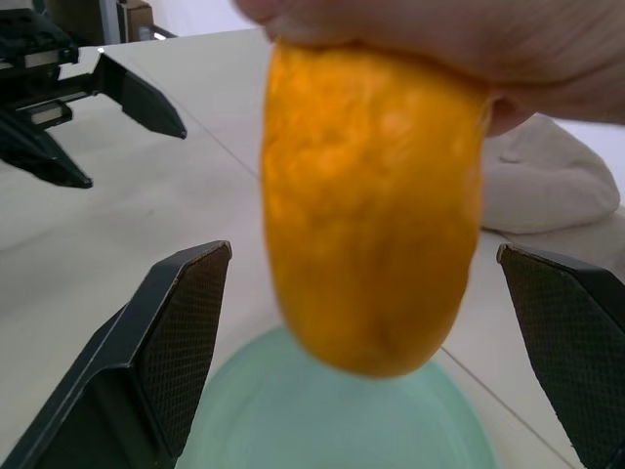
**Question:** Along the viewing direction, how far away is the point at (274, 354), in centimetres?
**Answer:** Around 27.7 centimeters.

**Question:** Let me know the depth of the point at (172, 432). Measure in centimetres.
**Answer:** 6.8 centimeters.

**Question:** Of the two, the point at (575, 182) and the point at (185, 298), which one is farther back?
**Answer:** The point at (575, 182) is more distant.

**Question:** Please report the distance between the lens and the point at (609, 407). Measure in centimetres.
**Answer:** That's 6.6 centimeters.

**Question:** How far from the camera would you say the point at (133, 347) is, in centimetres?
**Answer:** Maybe 5.9 centimeters.

